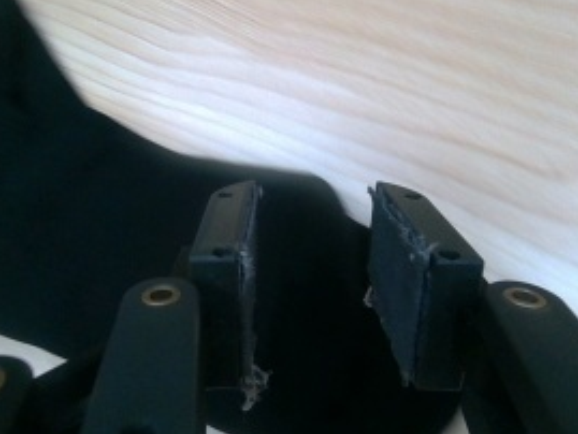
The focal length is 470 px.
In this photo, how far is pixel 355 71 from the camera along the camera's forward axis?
0.189 m

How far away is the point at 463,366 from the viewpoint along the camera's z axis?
0.079m

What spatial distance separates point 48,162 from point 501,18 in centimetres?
19.4

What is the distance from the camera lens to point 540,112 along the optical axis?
175 millimetres

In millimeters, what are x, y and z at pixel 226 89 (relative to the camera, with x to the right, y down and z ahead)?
(-26, -53, 192)

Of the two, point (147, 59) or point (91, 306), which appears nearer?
point (91, 306)

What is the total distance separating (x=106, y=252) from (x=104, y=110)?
0.064 meters

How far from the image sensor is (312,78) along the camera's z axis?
0.190 meters

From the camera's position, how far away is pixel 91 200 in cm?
17.6

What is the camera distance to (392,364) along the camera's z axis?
138 mm

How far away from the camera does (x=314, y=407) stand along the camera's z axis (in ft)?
0.441

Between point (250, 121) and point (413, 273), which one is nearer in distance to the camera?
point (413, 273)

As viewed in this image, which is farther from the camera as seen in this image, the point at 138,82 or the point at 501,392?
the point at 138,82

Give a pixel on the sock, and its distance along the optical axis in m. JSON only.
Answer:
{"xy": [26, 211], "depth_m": 0.175}

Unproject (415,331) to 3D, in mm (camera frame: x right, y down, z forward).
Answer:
(21, 19, 80)

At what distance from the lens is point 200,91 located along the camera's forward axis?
19.2 centimetres

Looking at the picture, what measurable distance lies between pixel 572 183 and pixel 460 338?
0.116 metres

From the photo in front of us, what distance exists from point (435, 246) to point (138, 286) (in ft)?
0.159
